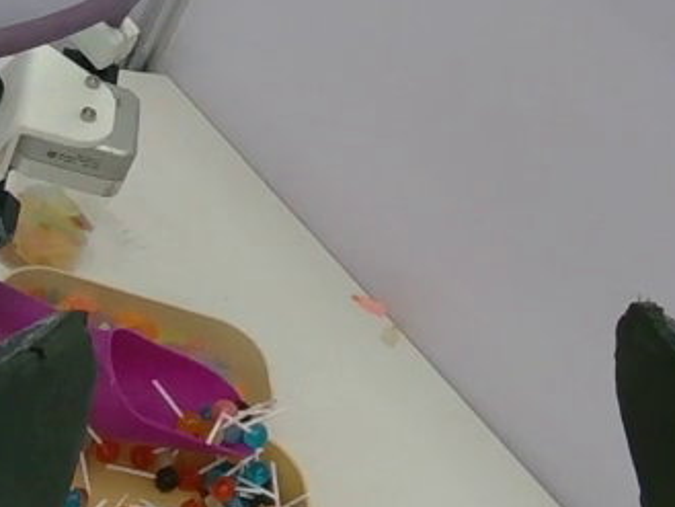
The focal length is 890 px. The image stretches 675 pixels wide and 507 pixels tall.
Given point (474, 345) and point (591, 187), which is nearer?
point (591, 187)

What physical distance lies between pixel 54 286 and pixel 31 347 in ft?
1.606

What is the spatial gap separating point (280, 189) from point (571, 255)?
0.335 meters

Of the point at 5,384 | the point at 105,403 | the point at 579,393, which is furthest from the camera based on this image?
the point at 579,393

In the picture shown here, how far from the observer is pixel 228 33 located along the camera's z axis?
38.68 inches

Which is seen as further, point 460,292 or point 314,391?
point 460,292

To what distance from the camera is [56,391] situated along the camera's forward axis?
0.131 metres

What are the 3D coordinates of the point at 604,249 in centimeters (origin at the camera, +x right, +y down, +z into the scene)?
(21.9, -0.4, 72.2)

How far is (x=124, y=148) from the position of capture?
0.336 meters

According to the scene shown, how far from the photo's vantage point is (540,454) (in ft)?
2.523

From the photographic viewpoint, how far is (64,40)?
33.0 cm

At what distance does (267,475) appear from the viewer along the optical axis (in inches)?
21.86

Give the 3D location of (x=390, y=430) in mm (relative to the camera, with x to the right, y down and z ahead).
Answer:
(43, 142, 719)

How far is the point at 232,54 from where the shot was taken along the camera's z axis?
0.978 metres

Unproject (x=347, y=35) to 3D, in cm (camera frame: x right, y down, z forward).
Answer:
(1.1, -21.7, 87.7)

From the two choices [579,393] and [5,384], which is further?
[579,393]

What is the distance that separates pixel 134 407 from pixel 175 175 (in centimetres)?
39.8

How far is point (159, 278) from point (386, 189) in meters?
0.250

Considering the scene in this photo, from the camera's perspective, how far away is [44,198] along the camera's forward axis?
64.3 cm

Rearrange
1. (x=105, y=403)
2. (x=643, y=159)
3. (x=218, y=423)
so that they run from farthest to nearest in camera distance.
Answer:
(x=643, y=159) → (x=218, y=423) → (x=105, y=403)

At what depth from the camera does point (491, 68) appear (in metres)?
0.778

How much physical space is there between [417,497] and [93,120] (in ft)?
1.434

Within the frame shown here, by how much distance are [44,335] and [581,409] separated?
672 millimetres
